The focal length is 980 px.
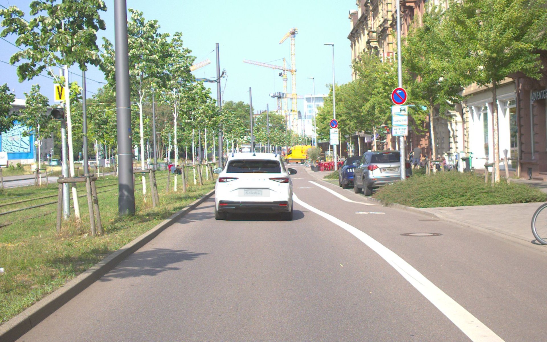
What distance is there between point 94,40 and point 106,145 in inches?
2402

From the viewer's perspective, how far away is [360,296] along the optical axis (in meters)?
10.4

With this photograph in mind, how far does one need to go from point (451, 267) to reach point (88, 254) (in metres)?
5.14

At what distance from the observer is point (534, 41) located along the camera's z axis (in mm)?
26989

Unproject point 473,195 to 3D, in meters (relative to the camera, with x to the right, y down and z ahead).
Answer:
(5.49, 0.76, 26.62)

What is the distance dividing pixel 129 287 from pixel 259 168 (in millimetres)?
10608

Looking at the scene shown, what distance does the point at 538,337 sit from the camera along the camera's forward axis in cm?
819

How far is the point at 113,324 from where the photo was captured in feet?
28.8

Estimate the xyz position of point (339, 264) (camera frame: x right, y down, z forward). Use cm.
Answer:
(93, 132, 1334)

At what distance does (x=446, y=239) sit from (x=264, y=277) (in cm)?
594

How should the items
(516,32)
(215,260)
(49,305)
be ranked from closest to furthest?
(49,305)
(215,260)
(516,32)

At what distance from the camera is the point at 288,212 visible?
21.8 m

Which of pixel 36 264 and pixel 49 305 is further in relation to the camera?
pixel 36 264

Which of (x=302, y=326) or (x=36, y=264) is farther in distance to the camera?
(x=36, y=264)

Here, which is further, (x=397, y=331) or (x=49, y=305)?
(x=49, y=305)

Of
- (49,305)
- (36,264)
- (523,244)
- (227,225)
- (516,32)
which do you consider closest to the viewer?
(49,305)

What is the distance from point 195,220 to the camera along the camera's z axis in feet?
74.0

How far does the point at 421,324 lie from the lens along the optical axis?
8.77 metres

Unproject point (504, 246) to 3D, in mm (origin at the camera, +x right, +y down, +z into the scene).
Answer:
(3737, 1266, 15688)

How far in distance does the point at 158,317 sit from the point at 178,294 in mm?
1553

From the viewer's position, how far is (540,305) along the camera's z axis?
382 inches

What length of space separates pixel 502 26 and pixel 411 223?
7846 mm

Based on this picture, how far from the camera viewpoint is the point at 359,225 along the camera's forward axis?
20931 mm
